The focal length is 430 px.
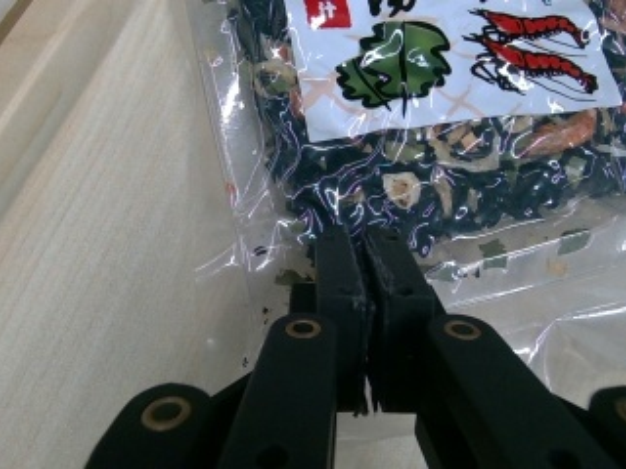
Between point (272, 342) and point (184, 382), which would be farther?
point (184, 382)

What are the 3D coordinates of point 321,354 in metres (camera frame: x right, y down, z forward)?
(0.001, 0.018, 0.064)

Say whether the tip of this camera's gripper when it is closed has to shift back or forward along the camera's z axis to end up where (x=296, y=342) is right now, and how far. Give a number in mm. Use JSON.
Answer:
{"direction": "back", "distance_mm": 46}

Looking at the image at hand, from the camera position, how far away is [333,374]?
60mm

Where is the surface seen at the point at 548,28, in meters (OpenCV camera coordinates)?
(0.074, -0.065, 0.132)

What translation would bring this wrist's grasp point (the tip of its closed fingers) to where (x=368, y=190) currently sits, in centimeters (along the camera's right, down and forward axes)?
(0.4, -2.0, 0.4)

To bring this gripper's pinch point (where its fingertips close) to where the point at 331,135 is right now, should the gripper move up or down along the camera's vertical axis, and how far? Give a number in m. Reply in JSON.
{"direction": "up", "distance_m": 0.035}

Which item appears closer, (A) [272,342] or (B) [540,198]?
(A) [272,342]

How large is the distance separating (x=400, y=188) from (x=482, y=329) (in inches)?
2.17

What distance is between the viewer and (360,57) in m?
0.123

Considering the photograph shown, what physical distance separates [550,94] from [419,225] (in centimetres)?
5.9

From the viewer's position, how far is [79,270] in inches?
4.75

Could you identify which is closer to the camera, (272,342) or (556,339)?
(272,342)

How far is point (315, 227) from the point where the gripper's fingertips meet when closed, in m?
0.014

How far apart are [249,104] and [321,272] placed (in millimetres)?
61

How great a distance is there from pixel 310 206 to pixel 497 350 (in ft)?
0.213

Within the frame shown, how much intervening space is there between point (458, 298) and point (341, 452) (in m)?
0.052

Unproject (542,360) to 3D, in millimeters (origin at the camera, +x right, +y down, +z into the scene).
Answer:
(70, 38, 127)

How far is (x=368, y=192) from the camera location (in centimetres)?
11.7

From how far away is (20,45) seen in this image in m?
0.132

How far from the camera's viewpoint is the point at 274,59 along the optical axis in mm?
121

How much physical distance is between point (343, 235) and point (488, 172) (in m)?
0.050

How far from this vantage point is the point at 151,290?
0.121 metres

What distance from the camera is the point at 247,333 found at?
0.121 m

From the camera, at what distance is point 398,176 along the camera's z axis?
0.387 ft
